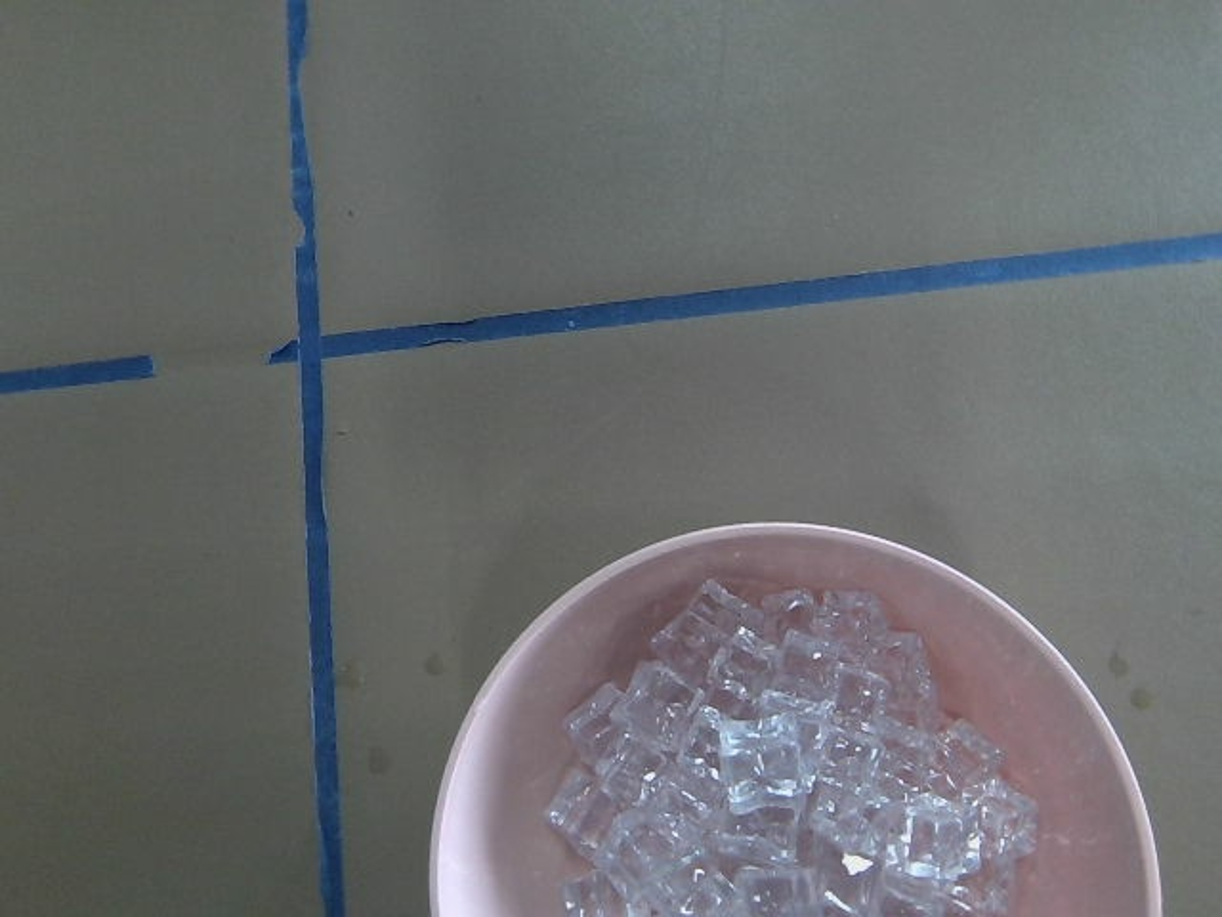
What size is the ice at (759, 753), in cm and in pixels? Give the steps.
Actual size ≈ 2.7 cm
Edges: (756, 721), (764, 805)
Apparent size = sqrt((764 - 756)^2 + (805 - 721)^2) = 84 px
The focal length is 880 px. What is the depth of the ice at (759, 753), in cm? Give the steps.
Distance from the camera = focal length * actual size / apparent size = 880 * 2.7 / 84 = 28.3 cm
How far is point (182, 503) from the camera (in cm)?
38.1
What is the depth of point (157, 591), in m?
0.378
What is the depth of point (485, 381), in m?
0.372
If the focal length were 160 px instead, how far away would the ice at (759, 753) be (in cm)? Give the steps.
Distance from the camera = focal length * actual size / apparent size = 160 * 2.7 / 84 = 5.1 cm
